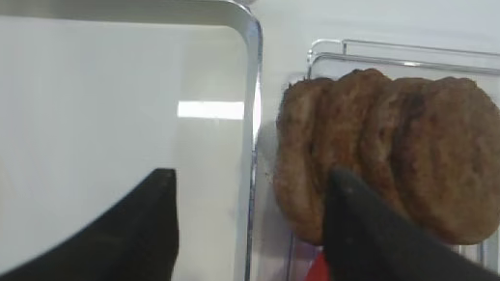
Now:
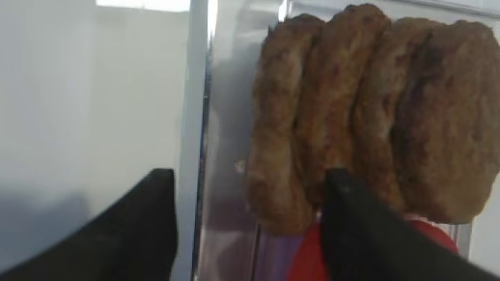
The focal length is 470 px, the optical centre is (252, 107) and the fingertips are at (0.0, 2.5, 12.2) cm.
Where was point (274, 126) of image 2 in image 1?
[290, 145]
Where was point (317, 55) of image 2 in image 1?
[325, 101]
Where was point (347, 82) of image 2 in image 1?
[351, 120]
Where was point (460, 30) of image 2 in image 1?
[443, 82]
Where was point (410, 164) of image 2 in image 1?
[405, 181]
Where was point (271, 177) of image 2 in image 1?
[291, 183]
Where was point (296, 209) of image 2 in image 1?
[314, 213]
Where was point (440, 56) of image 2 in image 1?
[423, 99]
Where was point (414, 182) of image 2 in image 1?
[411, 196]
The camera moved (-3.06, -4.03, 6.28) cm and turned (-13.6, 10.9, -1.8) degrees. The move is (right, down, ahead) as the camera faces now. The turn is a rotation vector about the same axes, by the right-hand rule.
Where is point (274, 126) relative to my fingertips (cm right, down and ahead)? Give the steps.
Same point in image 1: (290, 145)
Lens distortion: small
Corrected for the turn = (290, 145) rotated by (13.6, -10.9, 1.8) degrees = (200, 32)
Parallax in y = 32 − 126 = -94 px
Pixels from centre = 32 − 107 = -75 px
Depth = (focal length × move down − pixels from centre × move ahead) ÷ parallax = (470 × (-4.03) − (-75) × 6.28) ÷ (-94) = (-1894.1 − (-471)) ÷ (-94) = -1423.1 ÷ (-94) = 15.1 cm
Right of the camera = (x − centre x) × depth ÷ focal length = (274 − 252) × 15.1 ÷ 470 = 0.7 cm
Down from the camera = (y − centre y) × depth ÷ focal length = (126 − 107) × 15.1 ÷ 470 = 0.6 cm
Offset = (right, down, depth) − fingertips = (0.7, 0.6, 15.1) − (0.0, 2.5, 12.2) = (0.7, -1.9, 2.9) cm
Would the fingertips close on that exact spot? no
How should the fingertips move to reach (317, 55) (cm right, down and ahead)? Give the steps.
Same point in image 1: (325, 101)
Lens distortion: small
Corrected for the turn = (325, 101) rotated by (13.6, -10.9, 1.8) degrees = (237, -12)
Parallax in x = 237 − 317 = -80 px
Pixels from centre = 237 − 252 = -15 px
Depth = (focal length × move right − pixels from centre × move ahead) ÷ parallax = (470 × (-3.06) − (-15) × 6.28) ÷ (-80) = (-1438.2 − (-94.2)) ÷ (-80) = -1344 ÷ (-80) = 16.8 cm
Right of the camera = (x − centre x) × depth ÷ focal length = (317 − 252) × 16.8 ÷ 470 = 2.3 cm
Down from the camera = (y − centre y) × depth ÷ focal length = (55 − 107) × 16.8 ÷ 470 = -1.9 cm
Offset = (right, down, depth) − fingertips = (2.3, -1.9, 16.8) − (0.0, 2.5, 12.2) = (2.3, -4.4, 4.6) cm
Would the fingertips close on that exact spot? no
